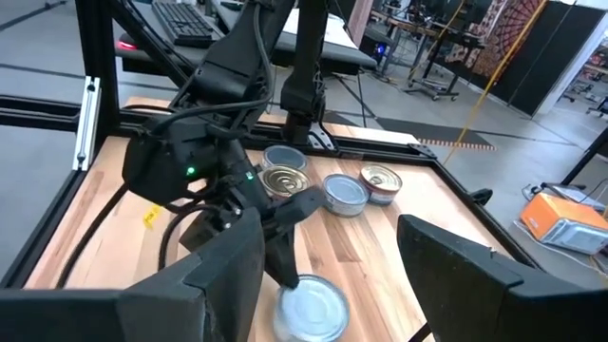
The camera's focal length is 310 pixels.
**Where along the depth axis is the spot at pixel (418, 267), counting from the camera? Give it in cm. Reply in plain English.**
Along the camera's viewing axis, the spot at pixel (418, 267) is 9.1 cm out.

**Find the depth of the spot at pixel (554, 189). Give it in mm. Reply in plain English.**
From the lens, the spot at pixel (554, 189) is about 2768 mm away.

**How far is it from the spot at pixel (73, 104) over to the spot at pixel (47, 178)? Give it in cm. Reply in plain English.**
The direct distance between the spot at pixel (73, 104) and the spot at pixel (47, 178) works out to 134.7 cm.

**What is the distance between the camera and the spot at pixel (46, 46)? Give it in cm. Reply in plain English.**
In camera coordinates, the spot at pixel (46, 46) has a depth of 277.9 cm.

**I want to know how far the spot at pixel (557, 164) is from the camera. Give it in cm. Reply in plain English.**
The distance from the camera to the spot at pixel (557, 164) is 368.7 cm.

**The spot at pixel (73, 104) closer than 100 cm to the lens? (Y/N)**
Y

